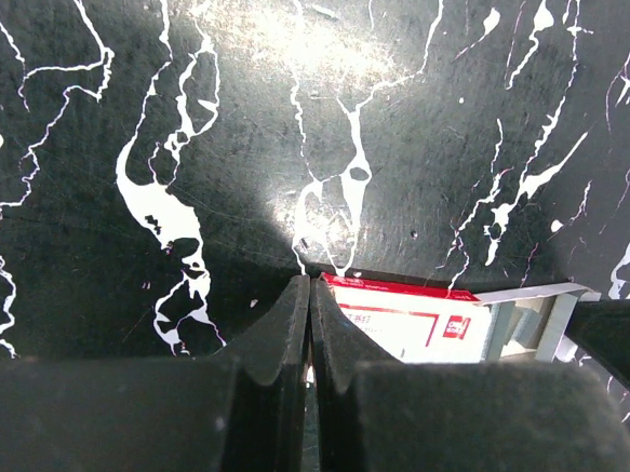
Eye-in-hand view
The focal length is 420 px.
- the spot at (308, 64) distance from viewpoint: 0.125 m
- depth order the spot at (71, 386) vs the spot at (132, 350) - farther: The spot at (132, 350)
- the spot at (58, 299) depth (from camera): 0.126 m
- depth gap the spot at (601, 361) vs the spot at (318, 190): 0.042 m
